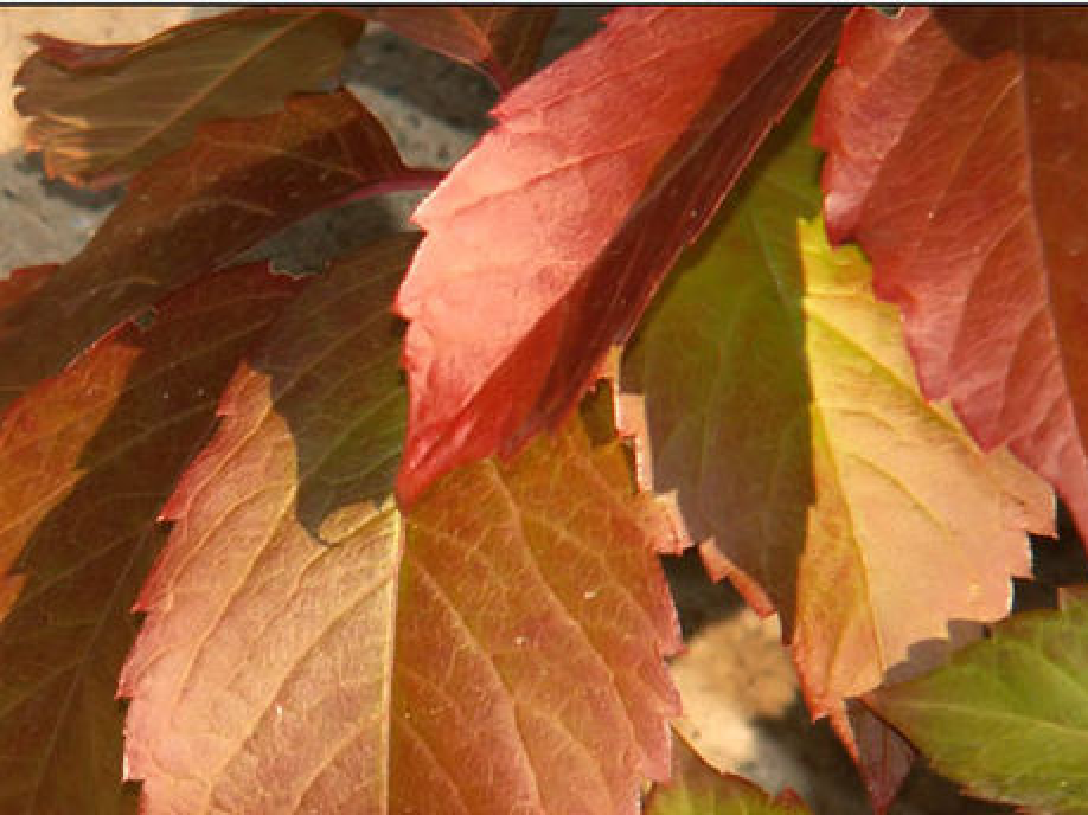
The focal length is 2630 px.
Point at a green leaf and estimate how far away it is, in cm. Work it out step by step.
Location: (821, 451)
Edges: (721, 214), (901, 778)
Size in the image = sqrt((901 - 721)^2 + (778 - 214)^2) = 592 px
Actual size: about 5.9 cm
Distance from the camera = focal length * actual size / size in the image = 2630 * 5.9 / 592 = 26.2 cm
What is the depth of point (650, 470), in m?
0.261
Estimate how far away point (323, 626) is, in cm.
24.6
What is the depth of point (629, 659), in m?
0.244
